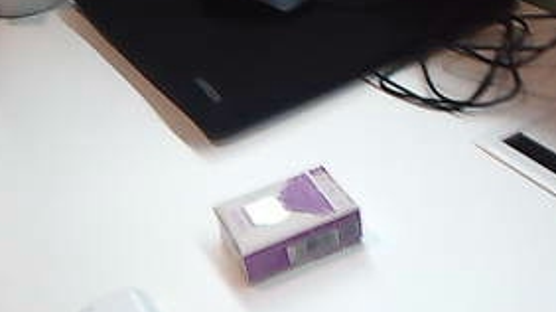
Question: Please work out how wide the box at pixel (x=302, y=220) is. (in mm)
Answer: 52 millimetres

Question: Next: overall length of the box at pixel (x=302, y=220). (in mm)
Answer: 77 millimetres

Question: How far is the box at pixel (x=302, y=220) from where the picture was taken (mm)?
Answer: 517 millimetres

